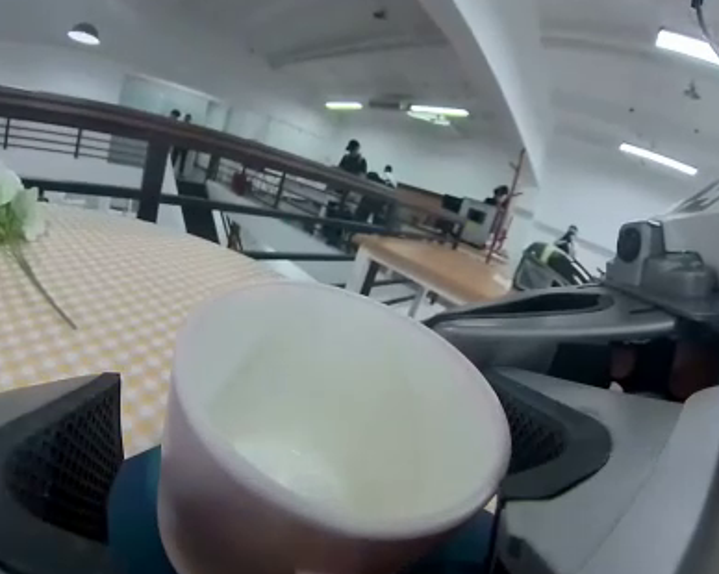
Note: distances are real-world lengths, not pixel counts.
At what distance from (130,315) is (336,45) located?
4.945 meters

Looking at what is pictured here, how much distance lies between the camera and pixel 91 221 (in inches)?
14.20

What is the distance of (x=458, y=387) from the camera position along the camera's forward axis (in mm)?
97

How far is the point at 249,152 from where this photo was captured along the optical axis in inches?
30.50

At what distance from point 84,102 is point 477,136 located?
5.883 meters

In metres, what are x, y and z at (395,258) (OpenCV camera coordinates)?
(0.142, -0.110, 1.099)

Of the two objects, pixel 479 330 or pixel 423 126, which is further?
pixel 423 126

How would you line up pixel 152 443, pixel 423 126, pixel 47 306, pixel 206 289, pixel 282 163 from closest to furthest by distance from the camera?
pixel 152 443 < pixel 47 306 < pixel 206 289 < pixel 282 163 < pixel 423 126

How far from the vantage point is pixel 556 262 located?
117.0cm

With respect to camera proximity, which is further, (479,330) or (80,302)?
(80,302)

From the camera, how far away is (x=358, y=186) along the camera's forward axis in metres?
1.262

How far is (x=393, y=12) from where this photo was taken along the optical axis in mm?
2425

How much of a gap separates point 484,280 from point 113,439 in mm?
1269

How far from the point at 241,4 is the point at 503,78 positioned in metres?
3.571

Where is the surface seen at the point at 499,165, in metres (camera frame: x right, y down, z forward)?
(2.664, -2.139, 4.781)

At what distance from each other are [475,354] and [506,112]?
3103mm

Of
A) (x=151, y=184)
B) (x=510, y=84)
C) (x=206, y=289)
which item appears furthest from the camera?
(x=510, y=84)

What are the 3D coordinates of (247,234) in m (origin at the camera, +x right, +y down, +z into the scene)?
(-1.798, -0.835, 4.219)

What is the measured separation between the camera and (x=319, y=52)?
3.567m

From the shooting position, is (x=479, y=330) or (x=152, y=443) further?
(x=152, y=443)

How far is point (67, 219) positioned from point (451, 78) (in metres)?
4.982

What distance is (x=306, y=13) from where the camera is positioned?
266.2 centimetres

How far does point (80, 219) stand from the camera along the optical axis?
346 millimetres
